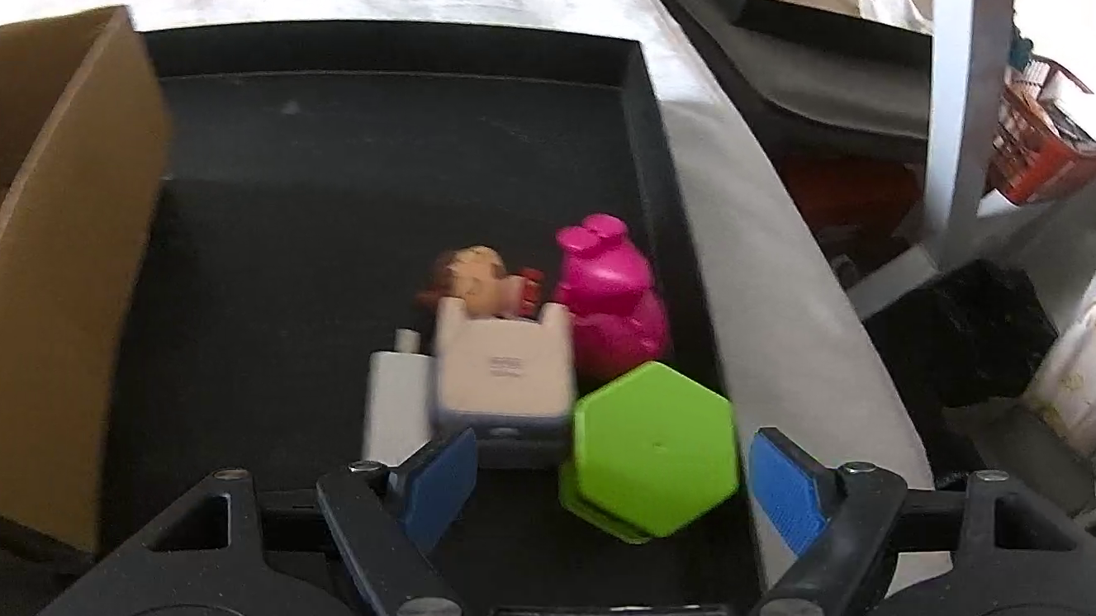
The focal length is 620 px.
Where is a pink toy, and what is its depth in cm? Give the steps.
Position in the image: (606, 286)
Edges: (569, 308), (652, 281)
Size in pixels = √((652 − 569)² + (308 − 281)²) = 87 px
Physical size ≈ 2.6 cm
Distance = focal length × physical size ÷ size in pixels = 620 × 2.6 ÷ 87 = 18.5 cm
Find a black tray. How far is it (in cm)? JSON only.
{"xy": [336, 155], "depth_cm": 23.9}
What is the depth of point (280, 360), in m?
0.181
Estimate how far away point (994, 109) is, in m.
0.324
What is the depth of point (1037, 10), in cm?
47.1
